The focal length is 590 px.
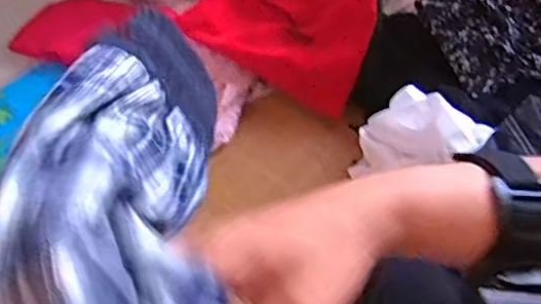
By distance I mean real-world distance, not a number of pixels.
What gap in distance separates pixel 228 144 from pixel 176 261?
58.5 cm

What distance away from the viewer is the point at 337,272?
256 mm

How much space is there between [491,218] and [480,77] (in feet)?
1.623

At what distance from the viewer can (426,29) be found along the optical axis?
0.759 m

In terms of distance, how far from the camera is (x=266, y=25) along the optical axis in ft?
2.746

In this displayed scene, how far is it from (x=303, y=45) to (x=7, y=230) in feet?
2.014

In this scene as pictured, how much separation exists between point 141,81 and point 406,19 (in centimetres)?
54.0

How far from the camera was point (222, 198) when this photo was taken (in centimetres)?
79.1

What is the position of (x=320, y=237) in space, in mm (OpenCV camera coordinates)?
(22, 36, 259)

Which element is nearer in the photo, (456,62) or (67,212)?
(67,212)

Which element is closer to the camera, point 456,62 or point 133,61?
point 133,61

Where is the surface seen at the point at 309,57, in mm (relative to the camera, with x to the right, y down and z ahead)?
(55, -133, 811)

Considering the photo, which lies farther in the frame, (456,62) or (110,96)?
(456,62)

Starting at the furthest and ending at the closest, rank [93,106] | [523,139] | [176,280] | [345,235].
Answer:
[523,139] → [93,106] → [345,235] → [176,280]

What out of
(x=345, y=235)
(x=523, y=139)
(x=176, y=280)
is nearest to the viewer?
(x=176, y=280)

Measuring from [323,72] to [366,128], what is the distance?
0.110 metres

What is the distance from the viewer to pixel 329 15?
2.610ft

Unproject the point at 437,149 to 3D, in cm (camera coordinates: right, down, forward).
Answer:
(19.9, -0.4, 69.2)

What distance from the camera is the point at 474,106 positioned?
28.89 inches

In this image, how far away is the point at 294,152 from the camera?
2.676 ft

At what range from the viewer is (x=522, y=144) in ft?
2.169

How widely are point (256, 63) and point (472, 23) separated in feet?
0.998

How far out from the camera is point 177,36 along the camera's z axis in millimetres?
382
